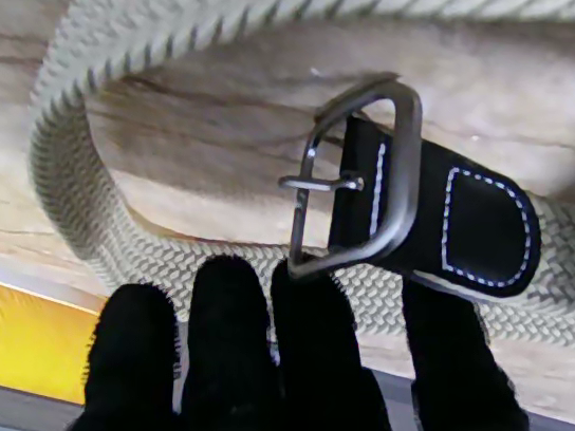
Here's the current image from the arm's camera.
checking depth order, pixel x=373, y=66 or pixel x=57, y=409 nearer the camera?
Pixel x=373, y=66
How far from the camera would you say pixel x=468, y=133 is in centimeters?
13.7 cm
what is distance of pixel x=145, y=115 to the camera
[centimeters]
16.4 cm
Which of the two, pixel x=53, y=318 or pixel x=94, y=26, is further from the camera?
Pixel x=53, y=318
How far back from the lens is pixel x=181, y=139 in centimeters?
17.1 cm
